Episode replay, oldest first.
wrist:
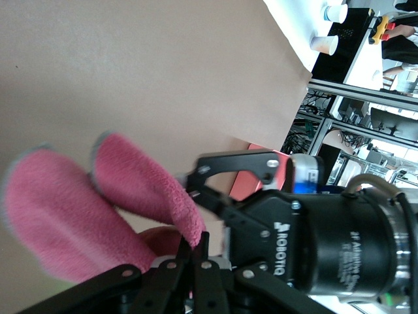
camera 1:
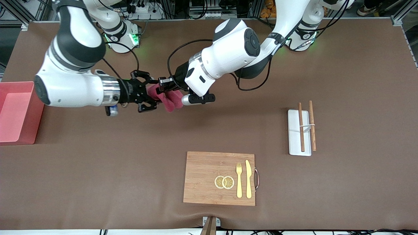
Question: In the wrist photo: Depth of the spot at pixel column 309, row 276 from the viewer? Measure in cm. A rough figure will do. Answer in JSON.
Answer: {"answer_cm": 17}

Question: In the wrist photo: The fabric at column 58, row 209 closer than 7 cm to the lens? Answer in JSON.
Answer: {"answer": false}

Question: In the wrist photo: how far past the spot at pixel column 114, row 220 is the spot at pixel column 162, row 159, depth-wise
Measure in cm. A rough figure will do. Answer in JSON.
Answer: {"answer_cm": 47}

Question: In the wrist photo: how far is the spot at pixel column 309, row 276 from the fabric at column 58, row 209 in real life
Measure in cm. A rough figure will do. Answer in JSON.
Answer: {"answer_cm": 17}

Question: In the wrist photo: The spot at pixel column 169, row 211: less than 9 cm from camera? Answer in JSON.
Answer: {"answer": false}

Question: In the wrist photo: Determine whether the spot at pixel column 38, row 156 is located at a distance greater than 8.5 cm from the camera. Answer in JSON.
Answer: {"answer": true}

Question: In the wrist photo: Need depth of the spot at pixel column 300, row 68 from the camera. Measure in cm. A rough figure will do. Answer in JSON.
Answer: {"answer_cm": 99}

